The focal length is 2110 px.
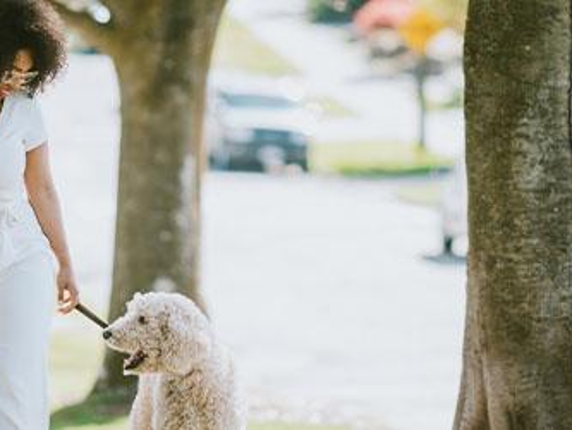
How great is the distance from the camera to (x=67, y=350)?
1582 centimetres

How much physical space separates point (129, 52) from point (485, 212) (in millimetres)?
4413

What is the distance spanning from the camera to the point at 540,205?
26.5 feet

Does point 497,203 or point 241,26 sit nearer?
point 497,203

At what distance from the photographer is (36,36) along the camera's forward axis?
22.2 feet

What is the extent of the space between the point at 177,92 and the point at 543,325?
4472 mm

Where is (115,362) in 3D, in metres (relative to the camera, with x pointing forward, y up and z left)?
(12.35, -0.86, 1.00)

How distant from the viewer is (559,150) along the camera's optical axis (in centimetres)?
809

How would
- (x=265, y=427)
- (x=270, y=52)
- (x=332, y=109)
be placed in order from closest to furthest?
(x=265, y=427) < (x=332, y=109) < (x=270, y=52)

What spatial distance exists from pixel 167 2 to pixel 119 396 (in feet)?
7.58

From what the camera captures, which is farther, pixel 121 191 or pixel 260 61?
pixel 260 61

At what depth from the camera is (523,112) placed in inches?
316

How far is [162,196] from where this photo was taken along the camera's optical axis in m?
12.4

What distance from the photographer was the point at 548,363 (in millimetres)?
8175

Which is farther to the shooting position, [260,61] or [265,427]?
[260,61]

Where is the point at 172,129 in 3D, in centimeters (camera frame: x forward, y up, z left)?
(1224, 49, 66)

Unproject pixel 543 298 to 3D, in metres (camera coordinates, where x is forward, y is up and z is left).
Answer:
(8.13, -0.32, -0.98)

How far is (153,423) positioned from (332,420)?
17.0ft

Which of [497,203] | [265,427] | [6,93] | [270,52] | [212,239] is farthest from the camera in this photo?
[270,52]

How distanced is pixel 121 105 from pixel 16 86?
5746 millimetres

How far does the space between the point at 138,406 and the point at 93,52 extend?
52.9 meters

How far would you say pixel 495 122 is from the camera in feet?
26.6

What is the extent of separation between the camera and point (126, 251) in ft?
41.2
